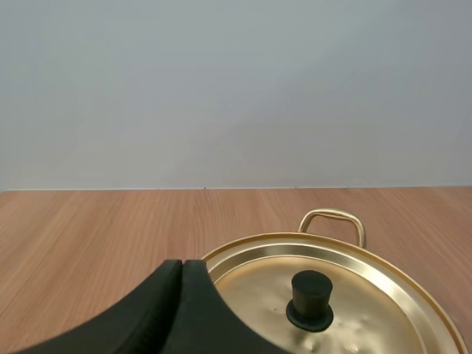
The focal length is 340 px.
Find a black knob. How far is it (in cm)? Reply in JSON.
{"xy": [311, 298], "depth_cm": 18.0}
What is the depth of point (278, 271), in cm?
24.1
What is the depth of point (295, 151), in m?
0.481
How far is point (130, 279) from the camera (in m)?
0.333
